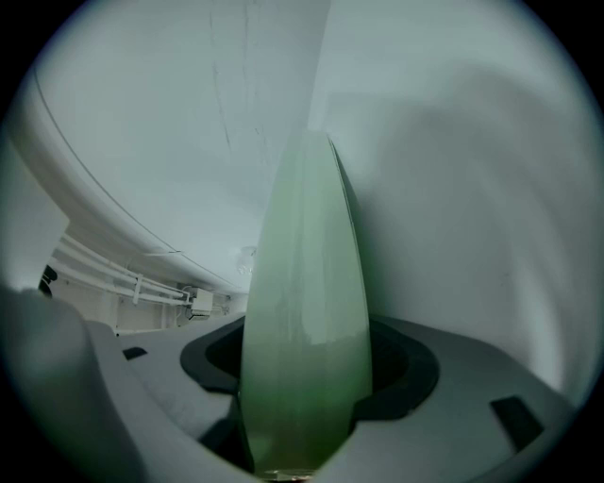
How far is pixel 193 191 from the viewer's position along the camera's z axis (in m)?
0.677

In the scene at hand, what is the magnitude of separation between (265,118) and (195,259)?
1.899m

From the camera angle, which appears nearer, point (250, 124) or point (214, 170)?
point (250, 124)

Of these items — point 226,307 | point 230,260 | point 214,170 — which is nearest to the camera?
point 214,170

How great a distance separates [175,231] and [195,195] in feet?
1.939

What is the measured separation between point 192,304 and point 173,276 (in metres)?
0.732

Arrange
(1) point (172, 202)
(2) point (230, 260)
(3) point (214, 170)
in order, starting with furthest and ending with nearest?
(2) point (230, 260), (1) point (172, 202), (3) point (214, 170)

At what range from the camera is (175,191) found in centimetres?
64.2

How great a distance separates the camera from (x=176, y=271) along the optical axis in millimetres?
2017

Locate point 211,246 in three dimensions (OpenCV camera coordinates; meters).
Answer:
(-0.943, 0.056, 1.335)

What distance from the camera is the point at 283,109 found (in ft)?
1.323

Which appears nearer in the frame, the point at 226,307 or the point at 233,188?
the point at 233,188

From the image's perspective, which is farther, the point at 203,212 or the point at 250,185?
the point at 203,212

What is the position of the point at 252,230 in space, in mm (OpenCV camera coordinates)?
(-418, -88, 1143)

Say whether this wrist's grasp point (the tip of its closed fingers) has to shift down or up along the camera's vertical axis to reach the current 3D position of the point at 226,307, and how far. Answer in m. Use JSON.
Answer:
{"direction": "down", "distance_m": 2.355}

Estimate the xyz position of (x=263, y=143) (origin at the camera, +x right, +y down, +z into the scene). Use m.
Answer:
(-0.164, -0.409, 0.520)

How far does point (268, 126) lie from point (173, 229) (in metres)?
1.157

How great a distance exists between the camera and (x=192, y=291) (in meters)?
2.598

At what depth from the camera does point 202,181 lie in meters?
0.636

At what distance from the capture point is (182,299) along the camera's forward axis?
2.086 meters

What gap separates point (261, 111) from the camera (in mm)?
399

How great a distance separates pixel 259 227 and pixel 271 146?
69.1 cm

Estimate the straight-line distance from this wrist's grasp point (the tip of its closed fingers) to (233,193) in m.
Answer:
0.825

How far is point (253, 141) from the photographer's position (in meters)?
0.506

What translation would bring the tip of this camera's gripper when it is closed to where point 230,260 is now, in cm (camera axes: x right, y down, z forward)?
(-95.1, 20.8, 166.4)

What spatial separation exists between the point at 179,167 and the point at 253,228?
2.232 ft
